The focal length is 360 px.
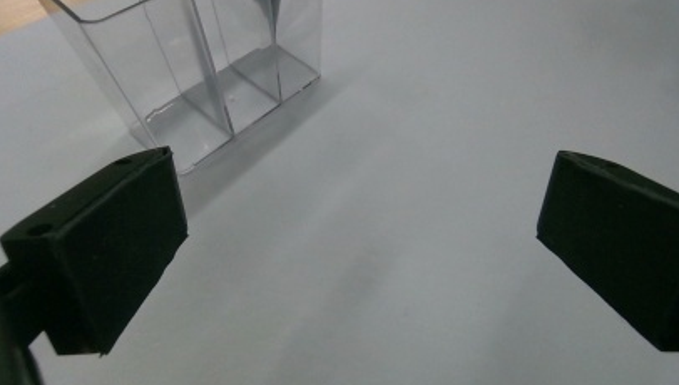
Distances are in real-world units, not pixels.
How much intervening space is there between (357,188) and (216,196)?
83 millimetres

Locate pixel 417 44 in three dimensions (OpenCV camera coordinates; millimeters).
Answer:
(63, -121, 296)

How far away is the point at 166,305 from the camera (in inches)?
7.04

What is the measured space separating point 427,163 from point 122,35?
17.2cm

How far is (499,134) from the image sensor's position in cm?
24.7

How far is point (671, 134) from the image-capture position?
0.25m

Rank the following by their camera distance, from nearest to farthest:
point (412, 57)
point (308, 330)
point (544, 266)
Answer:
point (308, 330) < point (544, 266) < point (412, 57)

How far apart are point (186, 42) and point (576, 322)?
23.3 cm

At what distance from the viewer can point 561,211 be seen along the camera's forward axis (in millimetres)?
83

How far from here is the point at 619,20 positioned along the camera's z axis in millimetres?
325

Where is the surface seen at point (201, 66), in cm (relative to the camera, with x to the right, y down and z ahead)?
(-6.9, -6.3, 18.2)

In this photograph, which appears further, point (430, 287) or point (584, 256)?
point (430, 287)

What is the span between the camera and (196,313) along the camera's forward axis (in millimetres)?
177

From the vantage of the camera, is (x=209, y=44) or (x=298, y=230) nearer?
(x=209, y=44)

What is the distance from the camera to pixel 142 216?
73 millimetres

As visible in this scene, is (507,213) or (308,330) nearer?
(308,330)

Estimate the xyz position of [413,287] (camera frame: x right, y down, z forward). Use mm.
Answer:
(39, 49, 189)

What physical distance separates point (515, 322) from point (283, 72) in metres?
0.20

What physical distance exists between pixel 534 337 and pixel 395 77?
0.19 meters

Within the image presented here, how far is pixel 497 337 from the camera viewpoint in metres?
0.18

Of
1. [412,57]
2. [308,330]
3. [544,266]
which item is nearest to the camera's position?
[308,330]

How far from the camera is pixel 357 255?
19.7cm

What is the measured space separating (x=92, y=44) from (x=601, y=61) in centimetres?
34.8
